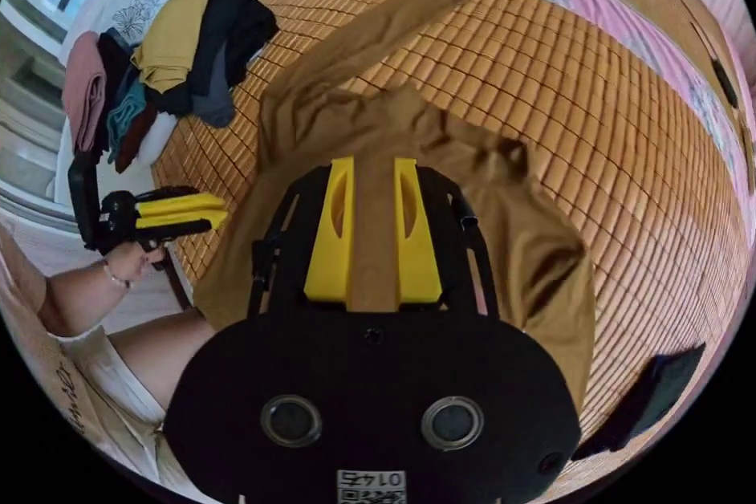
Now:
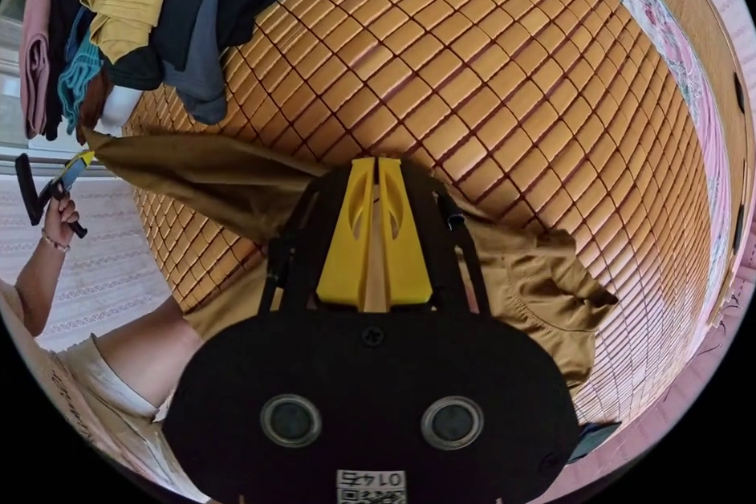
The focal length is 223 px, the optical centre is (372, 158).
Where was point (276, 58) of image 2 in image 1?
[264, 85]
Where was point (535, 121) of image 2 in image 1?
[400, 64]
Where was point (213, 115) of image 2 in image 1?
[227, 122]
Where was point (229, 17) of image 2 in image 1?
[235, 64]
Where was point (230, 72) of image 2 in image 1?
[237, 99]
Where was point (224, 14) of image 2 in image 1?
[232, 62]
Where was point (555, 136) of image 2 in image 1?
[416, 66]
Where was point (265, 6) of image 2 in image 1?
[249, 57]
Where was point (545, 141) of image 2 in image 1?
[409, 70]
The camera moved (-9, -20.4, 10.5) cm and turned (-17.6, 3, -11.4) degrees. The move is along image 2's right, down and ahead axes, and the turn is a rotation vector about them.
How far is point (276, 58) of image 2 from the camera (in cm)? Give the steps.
In image 1: (264, 85)
Lens distortion: too large to triangulate
Estimated depth ≈ 24.1 cm
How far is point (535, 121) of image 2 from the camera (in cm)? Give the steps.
In image 1: (400, 64)
Lens distortion: too large to triangulate
Estimated depth ≈ 18.2 cm
